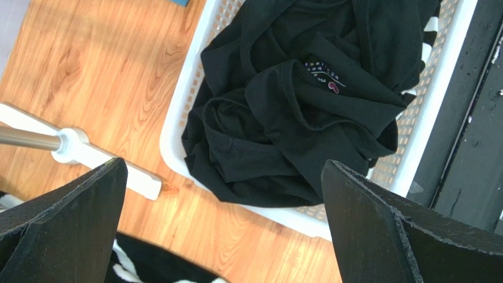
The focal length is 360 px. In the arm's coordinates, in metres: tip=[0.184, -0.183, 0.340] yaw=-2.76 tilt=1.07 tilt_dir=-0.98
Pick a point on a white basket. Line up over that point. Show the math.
White basket: at (397, 166)
Where the gripper would land: (302, 175)
Gap right in the image ≈ 0.085 m
Gap up in the image ≈ 0.009 m
Image right, in the arm's axes = (cos(yaw), sin(yaw)) = (cos(-2.76), sin(-2.76)) = (-0.928, -0.372)
Image up, in the arm's axes = (-sin(yaw), cos(yaw)) = (0.372, -0.928)
Move = gap right × image right + gap up × image up = 0.085 × (-0.928, -0.372) + 0.009 × (0.372, -0.928) = (-0.076, -0.040) m
Target = tip + move = (0.184, -0.183) + (-0.076, -0.040) = (0.108, -0.223) m
Length of the move = √((-0.076)² + (-0.040)²) = 0.086 m
Lined up before moving (within 0.02 m)? 0.086 ≥ 0.02, so no
